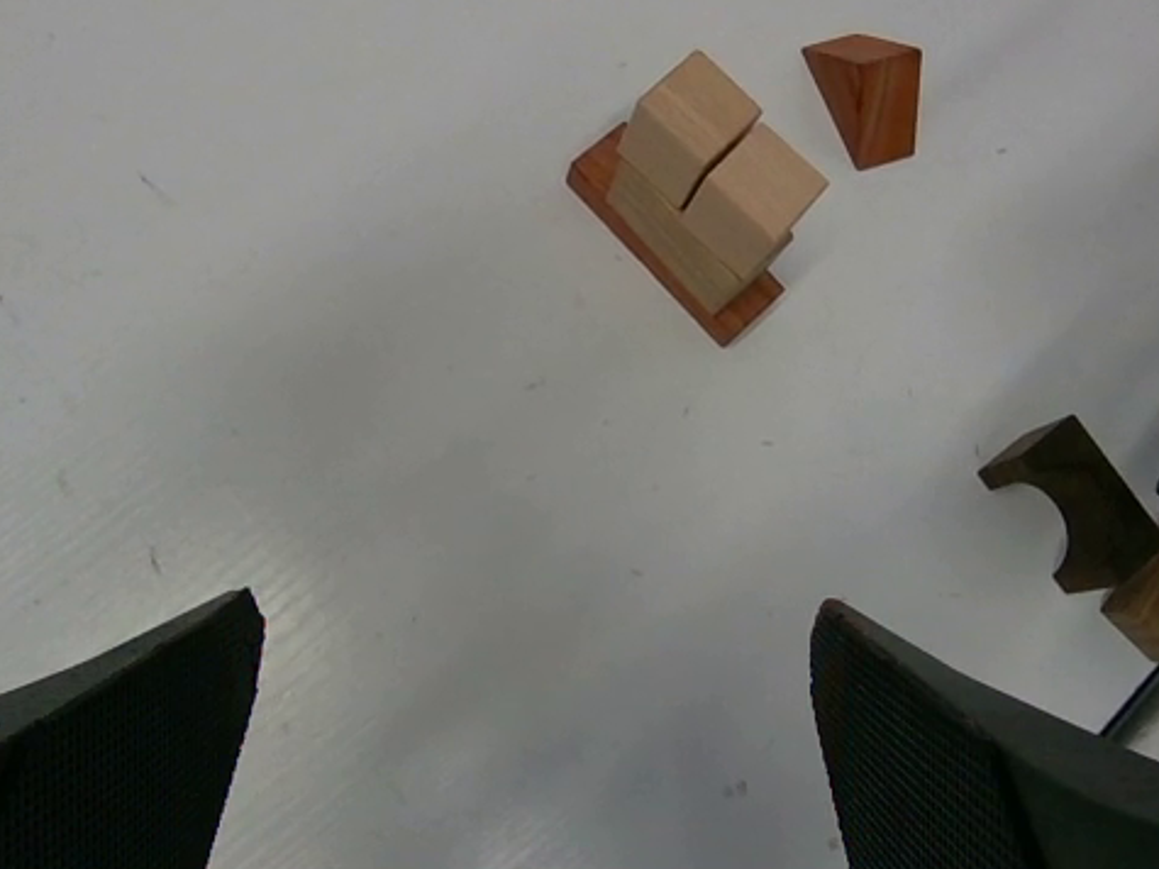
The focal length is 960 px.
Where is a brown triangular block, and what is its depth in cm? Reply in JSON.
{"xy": [867, 74], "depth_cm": 37.2}
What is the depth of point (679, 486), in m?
0.352
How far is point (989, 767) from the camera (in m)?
0.084
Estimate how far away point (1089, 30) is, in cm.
43.1
